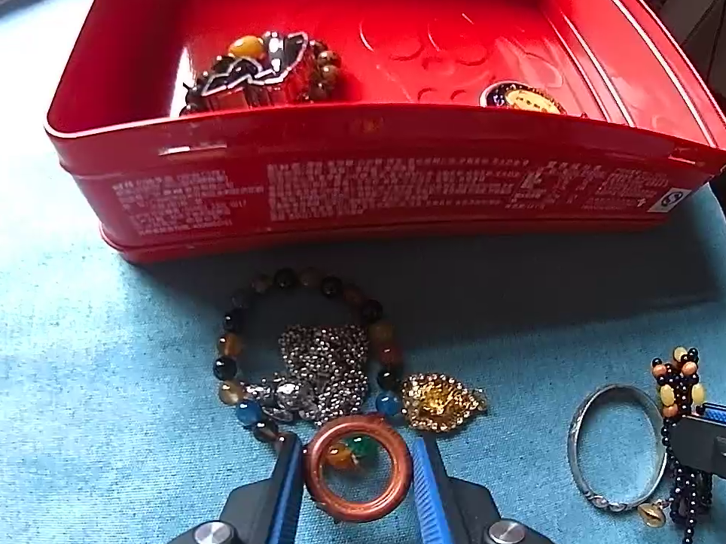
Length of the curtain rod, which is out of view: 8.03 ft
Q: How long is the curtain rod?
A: 8.03 ft
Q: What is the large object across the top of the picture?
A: An open red tin box
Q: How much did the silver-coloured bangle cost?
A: The photo can't tell us that.
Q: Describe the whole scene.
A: An open red container with some jewelry inside sits on a blue cloth. Beaded jewelry, a silver-coloured bangle, a silvery bundle and a gold-coloured ornament lie in front of it. A gripper reaches in from the bottom and holds a reddish-brown ring between its jaws.
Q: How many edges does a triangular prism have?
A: A triangular prism has nine edges.
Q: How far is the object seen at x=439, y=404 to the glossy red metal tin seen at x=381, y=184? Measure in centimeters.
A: 7 centimetres
